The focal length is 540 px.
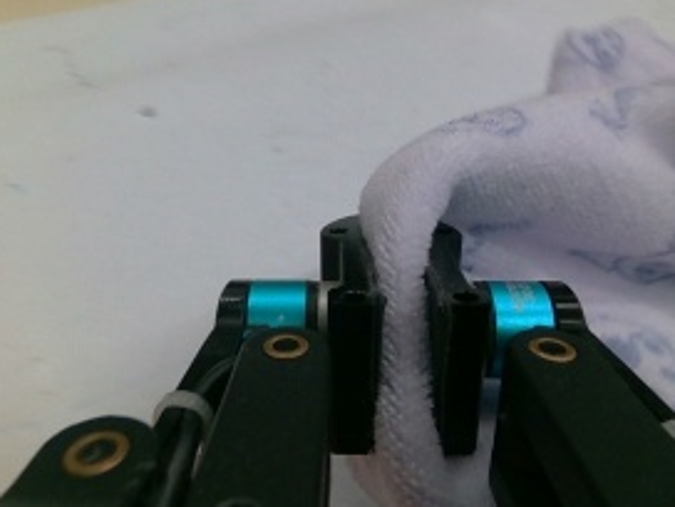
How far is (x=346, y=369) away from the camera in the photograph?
0.085 meters

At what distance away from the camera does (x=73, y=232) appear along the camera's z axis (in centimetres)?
18.5

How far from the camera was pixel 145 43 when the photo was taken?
254 mm

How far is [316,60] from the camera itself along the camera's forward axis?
254mm

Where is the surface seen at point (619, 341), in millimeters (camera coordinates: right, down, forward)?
(69, 22, 134)

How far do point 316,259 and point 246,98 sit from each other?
9.2 cm

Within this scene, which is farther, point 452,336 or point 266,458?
point 452,336

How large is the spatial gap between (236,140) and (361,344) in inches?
6.02

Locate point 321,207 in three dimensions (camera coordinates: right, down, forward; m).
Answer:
(-0.006, -0.017, 0.200)

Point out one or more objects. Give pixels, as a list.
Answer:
- lilac cloth (601, 200)

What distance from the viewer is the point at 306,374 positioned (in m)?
0.067

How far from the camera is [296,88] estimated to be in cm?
24.1

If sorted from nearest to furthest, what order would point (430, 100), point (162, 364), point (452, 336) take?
point (452, 336) → point (162, 364) → point (430, 100)

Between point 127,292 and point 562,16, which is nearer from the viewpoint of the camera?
point 127,292

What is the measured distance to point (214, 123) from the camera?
22.3cm

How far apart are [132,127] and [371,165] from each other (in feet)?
0.323

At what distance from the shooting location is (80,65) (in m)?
0.240

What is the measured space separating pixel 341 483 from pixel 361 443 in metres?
0.057
